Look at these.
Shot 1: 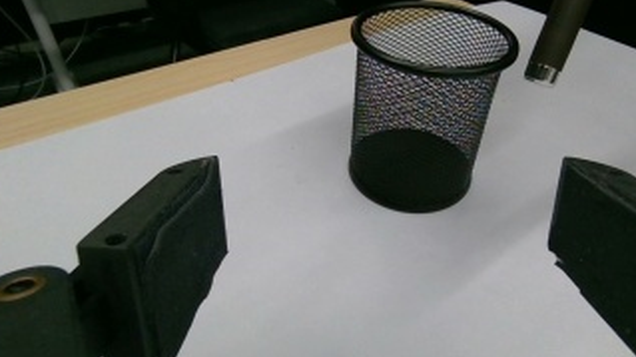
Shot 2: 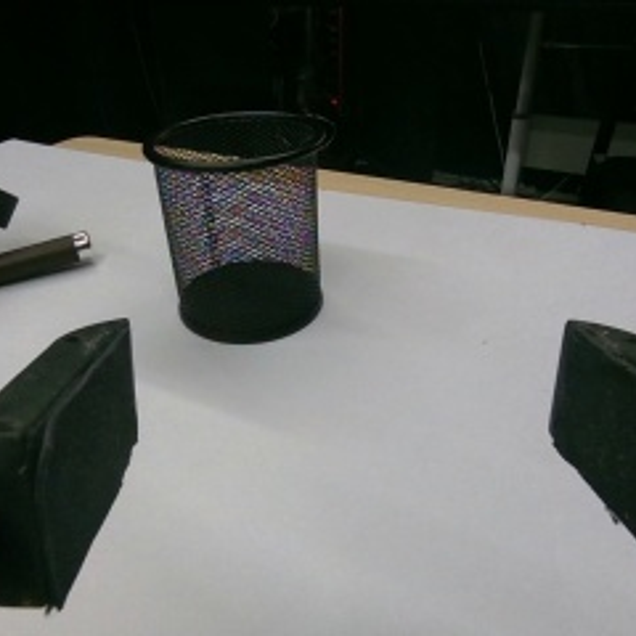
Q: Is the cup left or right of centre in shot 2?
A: Left.
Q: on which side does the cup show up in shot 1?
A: Right.
